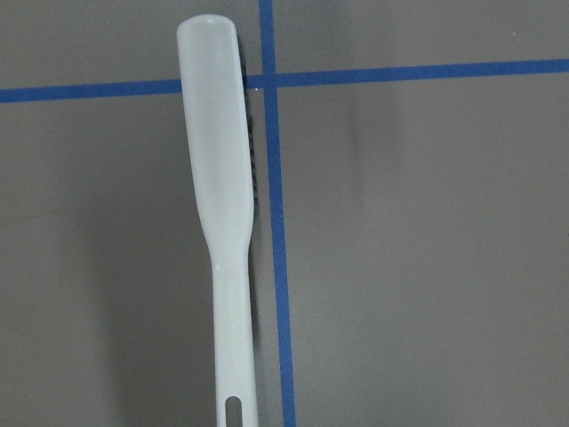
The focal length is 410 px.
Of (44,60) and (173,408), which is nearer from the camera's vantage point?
(44,60)

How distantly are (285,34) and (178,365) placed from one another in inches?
10.59

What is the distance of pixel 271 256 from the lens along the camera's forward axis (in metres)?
0.321

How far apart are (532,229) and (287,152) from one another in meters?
0.201

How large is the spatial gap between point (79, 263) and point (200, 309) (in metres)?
0.100

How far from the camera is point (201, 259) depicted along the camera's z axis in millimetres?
320

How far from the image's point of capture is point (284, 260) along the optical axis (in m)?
0.321

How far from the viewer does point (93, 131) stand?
1.017 ft

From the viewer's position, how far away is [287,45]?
1.007 feet

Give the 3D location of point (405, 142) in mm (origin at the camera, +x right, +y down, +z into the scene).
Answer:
(92, -53, 314)

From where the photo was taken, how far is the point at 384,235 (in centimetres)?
32.0

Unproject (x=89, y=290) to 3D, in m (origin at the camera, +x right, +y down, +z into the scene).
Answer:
(-0.153, 0.061, 0.321)

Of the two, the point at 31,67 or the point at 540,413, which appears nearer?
the point at 31,67

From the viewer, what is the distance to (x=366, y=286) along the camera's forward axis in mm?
324

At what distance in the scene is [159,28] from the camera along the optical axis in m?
0.305

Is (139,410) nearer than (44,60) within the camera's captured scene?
No

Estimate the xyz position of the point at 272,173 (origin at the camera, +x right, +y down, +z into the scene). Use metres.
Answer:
(-0.010, -0.029, 0.315)

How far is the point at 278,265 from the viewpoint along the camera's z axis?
321 millimetres

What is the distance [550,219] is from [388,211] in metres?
0.127

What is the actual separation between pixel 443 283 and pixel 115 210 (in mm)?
262

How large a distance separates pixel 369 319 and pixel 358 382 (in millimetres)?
53
